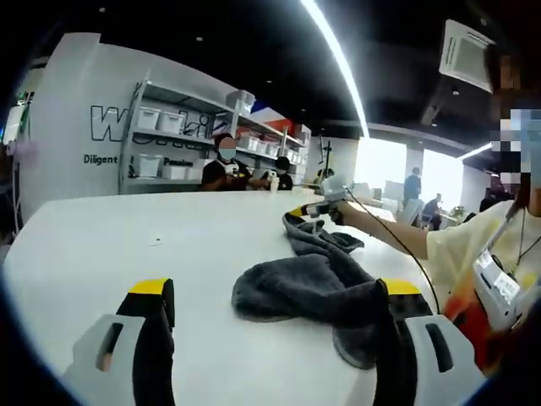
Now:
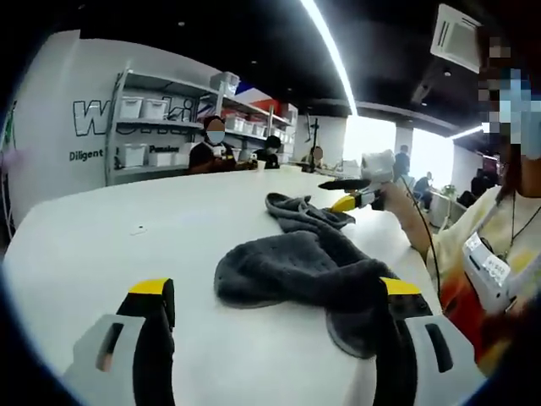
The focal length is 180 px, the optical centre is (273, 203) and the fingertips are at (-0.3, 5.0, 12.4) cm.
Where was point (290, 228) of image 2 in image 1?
[302, 251]
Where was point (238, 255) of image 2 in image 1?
[256, 273]
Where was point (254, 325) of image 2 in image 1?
[268, 336]
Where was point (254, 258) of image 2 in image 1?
[270, 278]
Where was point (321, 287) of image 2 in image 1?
[329, 305]
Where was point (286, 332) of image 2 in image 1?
[295, 345]
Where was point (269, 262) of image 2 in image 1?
[284, 282]
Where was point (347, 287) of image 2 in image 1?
[352, 306]
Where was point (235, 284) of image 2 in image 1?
[252, 299]
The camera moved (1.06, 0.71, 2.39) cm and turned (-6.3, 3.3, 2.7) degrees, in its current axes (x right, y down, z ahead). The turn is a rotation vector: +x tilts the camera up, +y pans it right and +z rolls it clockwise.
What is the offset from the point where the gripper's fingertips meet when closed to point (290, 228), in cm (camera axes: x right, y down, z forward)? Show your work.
Match in image 1: (302, 251)
Lens distortion: small
Without the rotation = (302, 251) rotated by (6.3, -3.3, -2.7) degrees = (293, 229)
Parallax in x = 293 - 290 = 3 px, too small to triangulate
Depth ≈ 38.3 cm
Right of the camera ≈ 3.6 cm
Down from the camera ≈ 5.5 cm
Offset = (right, down, depth) - fingertips = (3.6, 5.5, 38.3) - (-0.3, 5.0, 12.4) = (3.9, 0.5, 25.9) cm
Would closing now pinch that exact spot? no
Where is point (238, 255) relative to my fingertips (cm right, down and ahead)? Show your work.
Match in image 1: (256, 273)
Lens distortion: small
Without the rotation = (256, 273) rotated by (6.3, -3.3, -2.7) degrees = (249, 252)
Parallax in x = 249 - 238 = 11 px
Pixels from centre = 249 - 273 = -24 px
Depth = (focal length · move right - pixels from centre · move ahead) / parallax = (180 · 1.06 - (-24) · 2.39) / 11 = (190.8 - (-57.36)) / 11 = 248.16 / 11 = 22.6 cm
Right of the camera ≈ -4.6 cm
Down from the camera ≈ 6.8 cm
Offset = (right, down, depth) - fingertips = (-4.6, 6.8, 22.6) - (-0.3, 5.0, 12.4) = (-4.3, 1.8, 10.2) cm
Would closing now pinch that exact spot? no
